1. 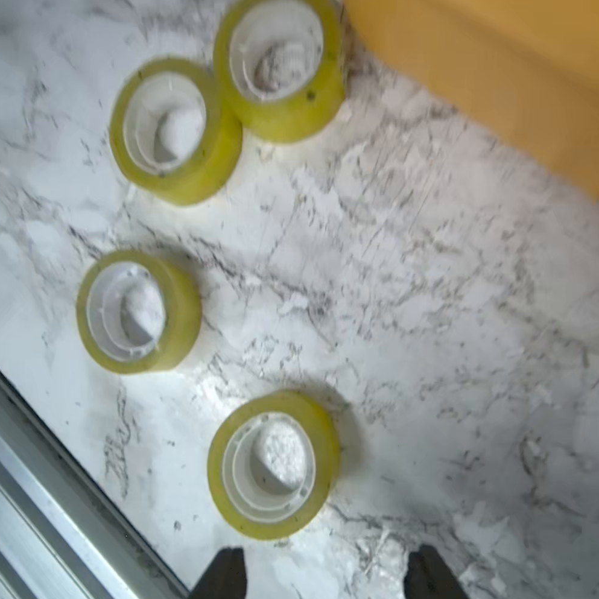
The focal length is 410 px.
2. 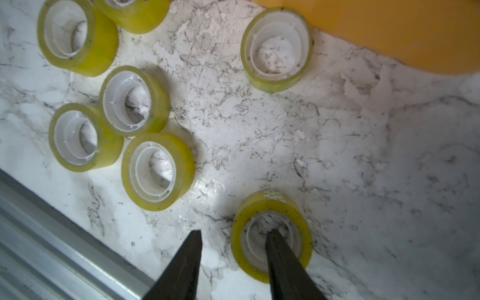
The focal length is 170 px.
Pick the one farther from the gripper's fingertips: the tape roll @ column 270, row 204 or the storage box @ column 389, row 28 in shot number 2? storage box
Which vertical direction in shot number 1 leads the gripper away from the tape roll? down
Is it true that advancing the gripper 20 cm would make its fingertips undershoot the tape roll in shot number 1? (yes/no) No
